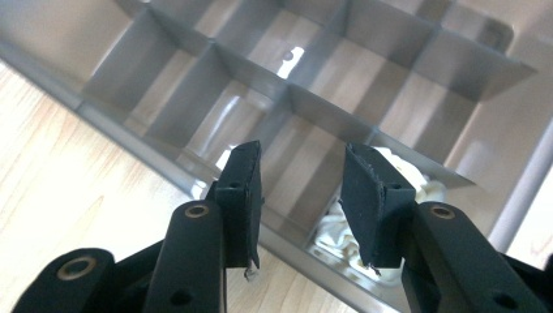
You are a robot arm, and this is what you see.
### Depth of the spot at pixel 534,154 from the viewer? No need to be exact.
5 in.

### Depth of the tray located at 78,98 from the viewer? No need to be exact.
6 in.

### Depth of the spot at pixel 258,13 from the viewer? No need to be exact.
9 in.

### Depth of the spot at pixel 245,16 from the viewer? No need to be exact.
8 in.

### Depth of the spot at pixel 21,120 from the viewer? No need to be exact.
10 in.

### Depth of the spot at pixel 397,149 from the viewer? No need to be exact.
7 in.

